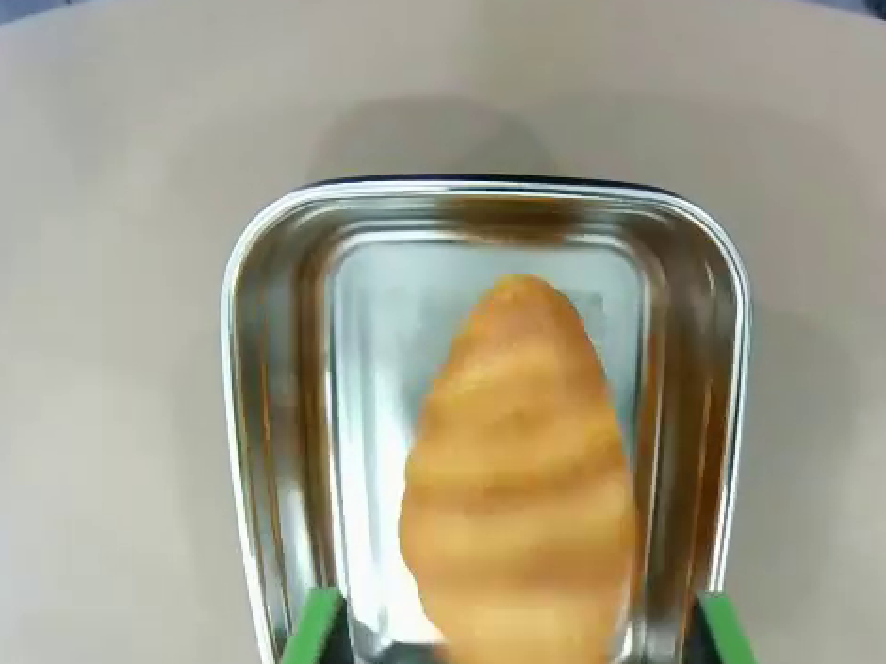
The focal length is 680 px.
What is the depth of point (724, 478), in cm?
16.7
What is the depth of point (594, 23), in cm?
18.5
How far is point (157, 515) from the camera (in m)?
0.22
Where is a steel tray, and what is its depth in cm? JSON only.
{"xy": [281, 510], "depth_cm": 18.7}
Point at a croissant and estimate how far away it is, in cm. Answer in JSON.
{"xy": [521, 497], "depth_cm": 17.4}
